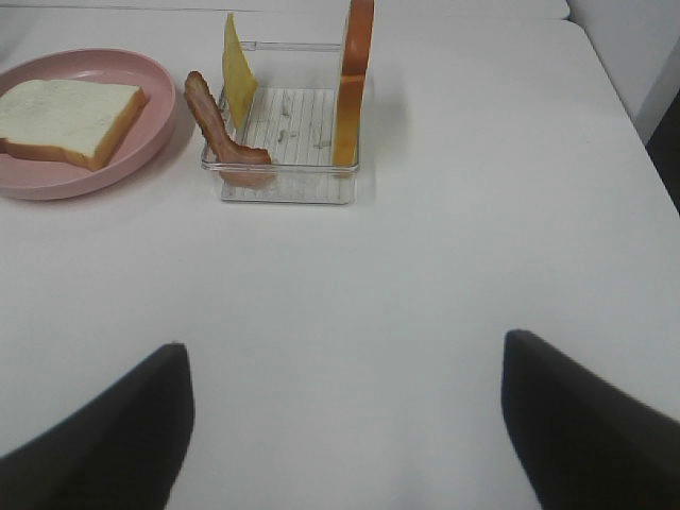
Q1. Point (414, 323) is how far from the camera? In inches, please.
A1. 15.6 in

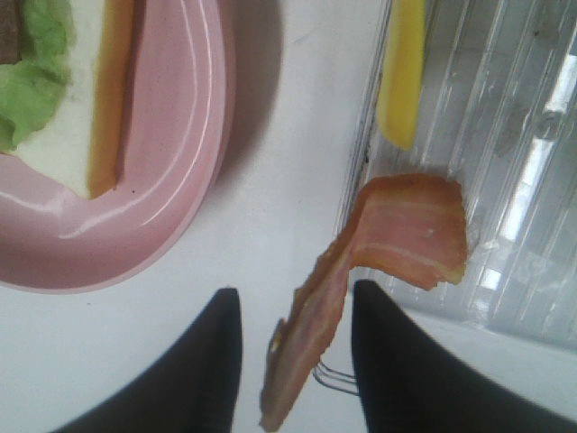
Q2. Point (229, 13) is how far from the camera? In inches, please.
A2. 7.1 in

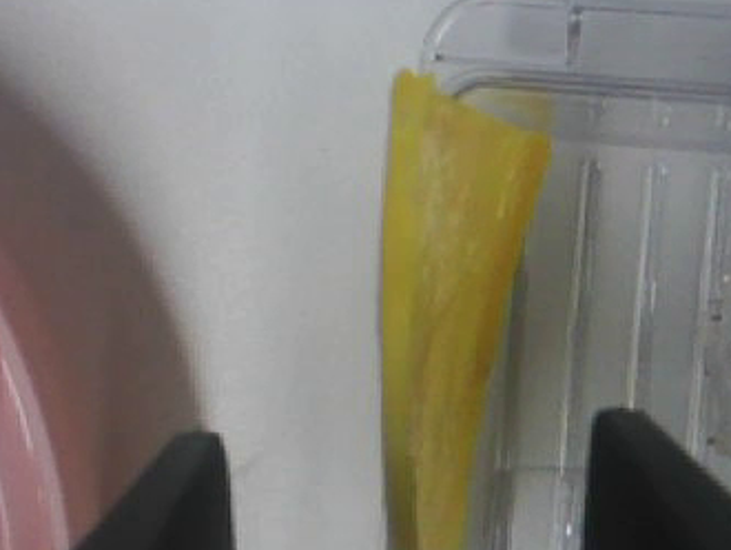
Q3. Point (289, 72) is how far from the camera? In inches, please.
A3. 7.9 in

